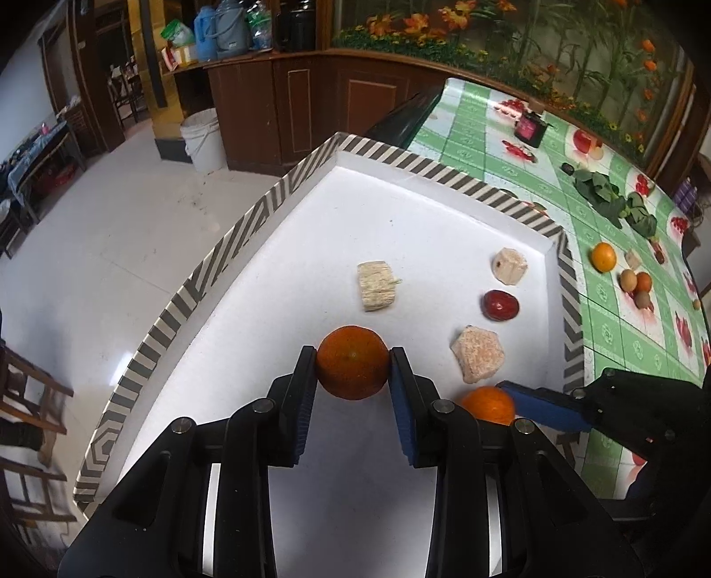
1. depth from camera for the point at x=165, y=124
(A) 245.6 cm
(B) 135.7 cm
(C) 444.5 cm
(B) 135.7 cm
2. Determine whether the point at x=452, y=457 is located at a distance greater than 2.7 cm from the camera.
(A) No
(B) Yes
(B) Yes
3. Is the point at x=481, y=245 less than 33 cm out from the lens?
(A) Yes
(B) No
(A) Yes
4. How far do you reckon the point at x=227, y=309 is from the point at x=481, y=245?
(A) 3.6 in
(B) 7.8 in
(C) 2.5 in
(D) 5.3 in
(B) 7.8 in
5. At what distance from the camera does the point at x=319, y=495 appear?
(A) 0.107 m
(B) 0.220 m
(A) 0.107 m
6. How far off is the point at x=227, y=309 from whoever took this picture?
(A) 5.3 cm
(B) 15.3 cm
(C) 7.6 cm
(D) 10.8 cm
(B) 15.3 cm
